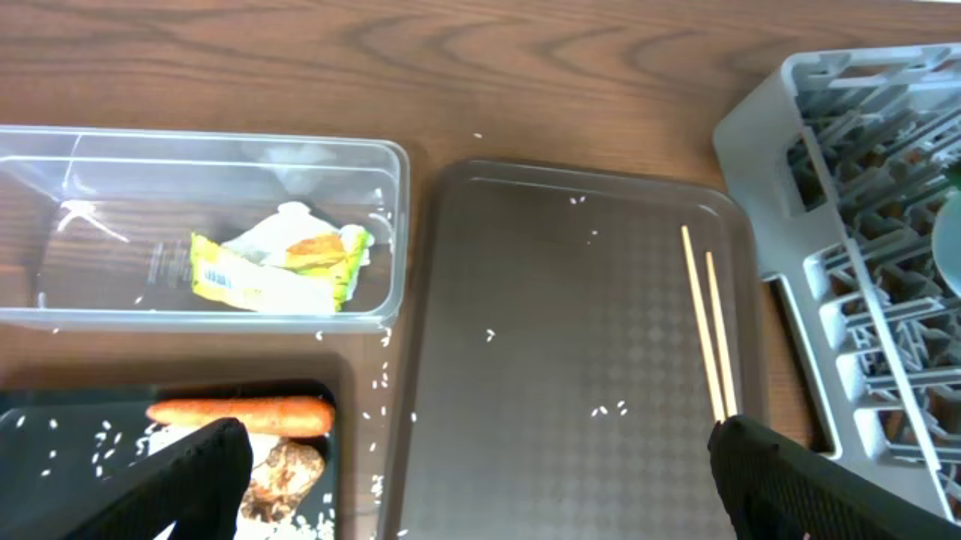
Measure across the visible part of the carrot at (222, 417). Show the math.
True size ≈ 13.7 cm
Opposite edges: (149, 417), (334, 417)
Apparent size = 334 - 149 = 185 px
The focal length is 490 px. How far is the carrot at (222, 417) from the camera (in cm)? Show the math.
Distance from the camera = focal length × true size / apparent size = 490 × 13.7 / 185 = 36.3 cm
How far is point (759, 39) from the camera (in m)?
0.532
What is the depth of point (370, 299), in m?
0.399
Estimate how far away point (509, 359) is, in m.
0.403
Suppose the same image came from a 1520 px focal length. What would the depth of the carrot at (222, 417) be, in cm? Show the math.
Distance from the camera = focal length × true size / apparent size = 1520 × 13.7 / 185 = 112.6 cm
